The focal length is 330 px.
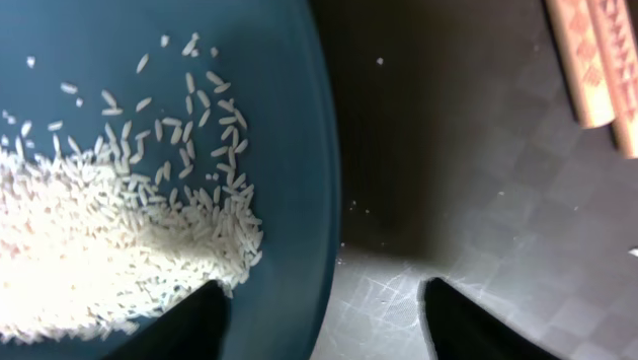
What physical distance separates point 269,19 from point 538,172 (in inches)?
3.59

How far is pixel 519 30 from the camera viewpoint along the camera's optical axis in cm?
8.9

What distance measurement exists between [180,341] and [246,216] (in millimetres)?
48

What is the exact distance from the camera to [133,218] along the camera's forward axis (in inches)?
4.57

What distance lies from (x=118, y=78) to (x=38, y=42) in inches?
1.17

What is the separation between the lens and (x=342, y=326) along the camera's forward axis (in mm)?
119

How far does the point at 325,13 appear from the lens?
0.096 meters

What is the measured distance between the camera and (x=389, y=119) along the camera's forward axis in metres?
0.100

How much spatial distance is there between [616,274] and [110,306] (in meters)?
0.175

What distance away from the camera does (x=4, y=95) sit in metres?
0.114

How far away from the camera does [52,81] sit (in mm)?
110

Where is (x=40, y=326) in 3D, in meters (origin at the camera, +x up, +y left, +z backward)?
(-0.057, 0.109, -0.128)

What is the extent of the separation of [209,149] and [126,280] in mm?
61

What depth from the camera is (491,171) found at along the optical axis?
0.325ft

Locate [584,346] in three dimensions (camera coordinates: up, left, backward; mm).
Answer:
(-55, -89, -108)

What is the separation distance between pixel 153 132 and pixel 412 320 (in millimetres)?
109

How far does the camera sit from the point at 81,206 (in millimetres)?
118

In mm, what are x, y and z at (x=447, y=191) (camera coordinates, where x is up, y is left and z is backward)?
(-4, -40, -103)
